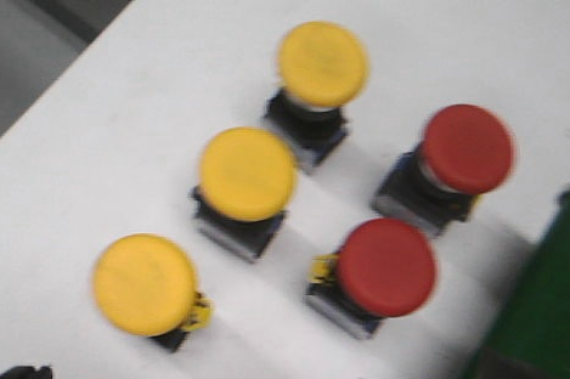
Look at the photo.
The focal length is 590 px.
Vertical direction of the red button at (387,266) from the yellow button at (246,167) in the frame: down
The red button at (387,266), as compared with the yellow button at (246,167), is found further to the right in the image.
